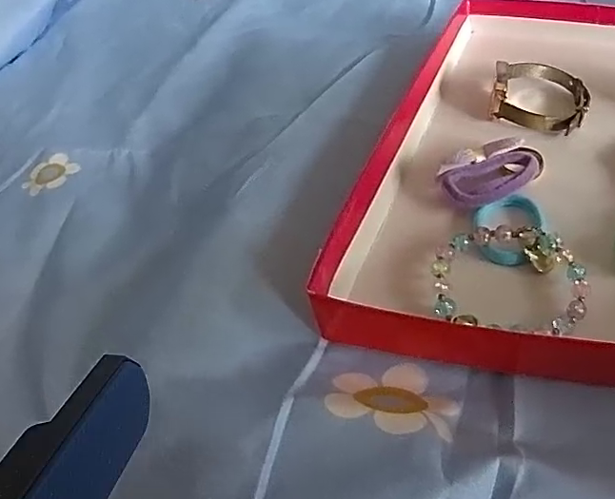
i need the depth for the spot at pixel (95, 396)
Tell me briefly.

About 9.4 cm.

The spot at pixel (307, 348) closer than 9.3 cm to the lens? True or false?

false

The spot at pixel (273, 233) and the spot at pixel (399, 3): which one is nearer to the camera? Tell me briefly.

The spot at pixel (273, 233) is nearer.

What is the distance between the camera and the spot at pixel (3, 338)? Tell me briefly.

Around 30.1 cm.

